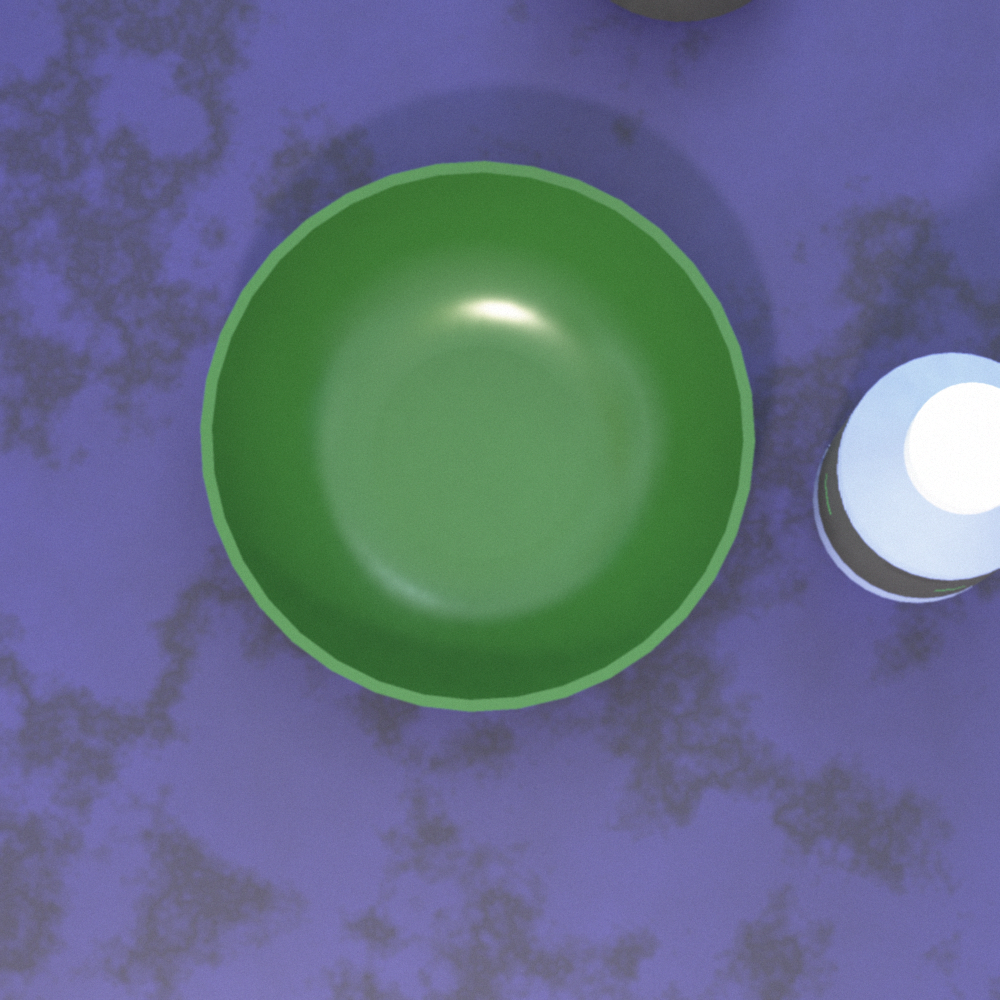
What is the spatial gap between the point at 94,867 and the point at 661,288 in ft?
0.711

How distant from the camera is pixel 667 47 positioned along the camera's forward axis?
3.306 ft

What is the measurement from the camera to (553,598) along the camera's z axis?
0.983 m

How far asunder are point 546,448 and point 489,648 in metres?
0.059

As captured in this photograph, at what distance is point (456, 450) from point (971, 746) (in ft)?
0.525

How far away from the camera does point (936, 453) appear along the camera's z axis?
2.860 feet

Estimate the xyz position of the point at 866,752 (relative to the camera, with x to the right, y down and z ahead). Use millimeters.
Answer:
(99, 68, 987)

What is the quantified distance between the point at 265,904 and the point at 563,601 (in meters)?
0.114

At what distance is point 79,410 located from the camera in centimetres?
99.7

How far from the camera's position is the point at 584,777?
986 millimetres

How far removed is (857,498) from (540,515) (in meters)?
0.115

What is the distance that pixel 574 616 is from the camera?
976 millimetres

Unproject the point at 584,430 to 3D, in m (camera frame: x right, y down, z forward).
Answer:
(0.023, -0.019, 0.992)

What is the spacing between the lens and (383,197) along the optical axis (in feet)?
3.157

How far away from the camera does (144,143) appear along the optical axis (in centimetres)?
100.5

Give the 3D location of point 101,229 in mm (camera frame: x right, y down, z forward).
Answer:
(-109, -74, 1002)

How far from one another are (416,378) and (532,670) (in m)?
0.090

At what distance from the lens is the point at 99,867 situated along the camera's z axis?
0.984 meters
